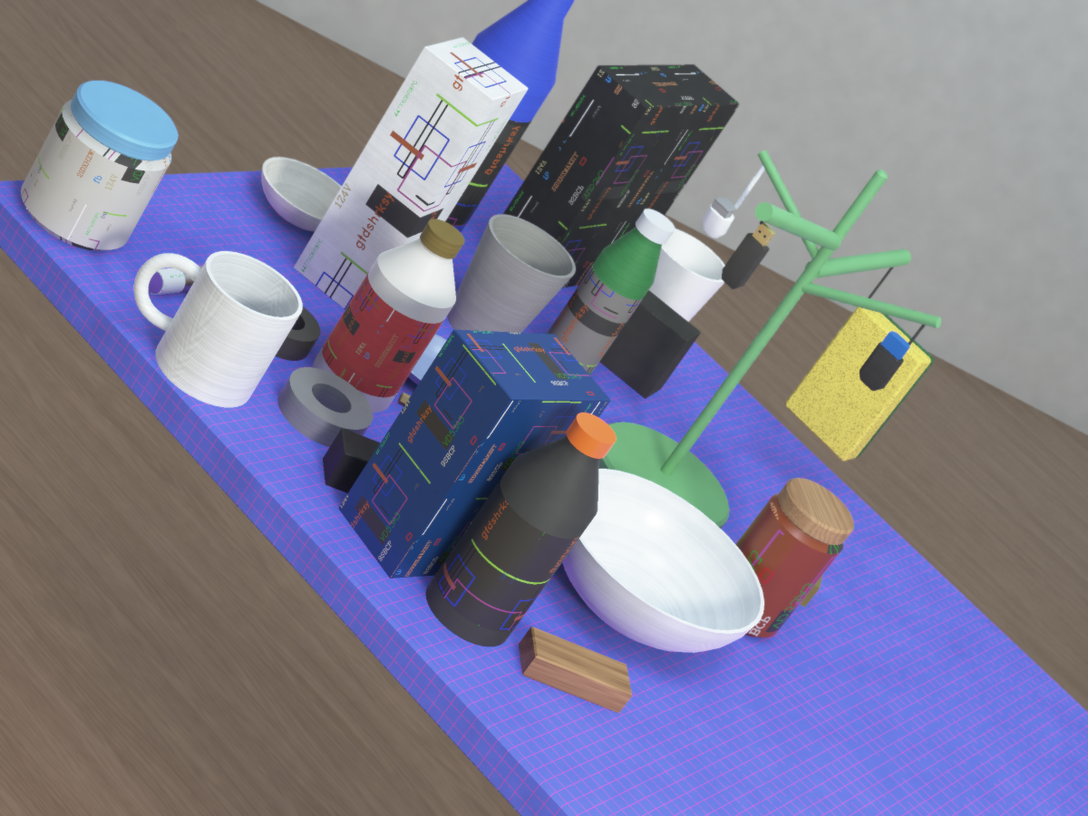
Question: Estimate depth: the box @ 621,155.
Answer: 1.91 m

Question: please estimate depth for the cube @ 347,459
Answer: 1.54 m

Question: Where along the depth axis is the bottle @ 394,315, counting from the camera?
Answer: 1.62 m

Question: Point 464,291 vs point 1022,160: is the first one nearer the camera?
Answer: yes

